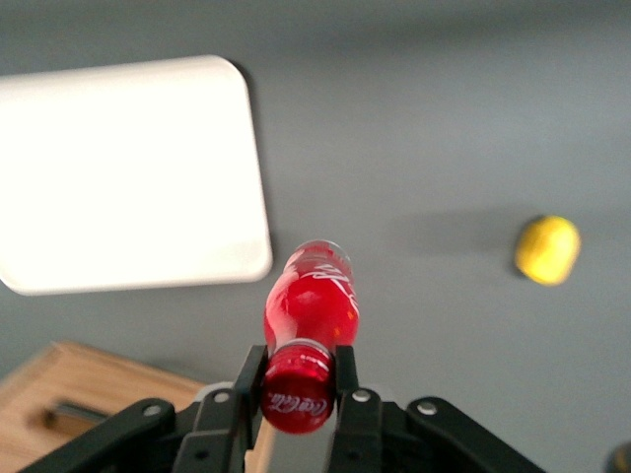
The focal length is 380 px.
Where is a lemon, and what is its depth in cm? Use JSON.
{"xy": [548, 248], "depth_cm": 43.1}
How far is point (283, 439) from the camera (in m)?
0.598
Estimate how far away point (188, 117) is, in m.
0.438
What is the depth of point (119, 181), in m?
0.466
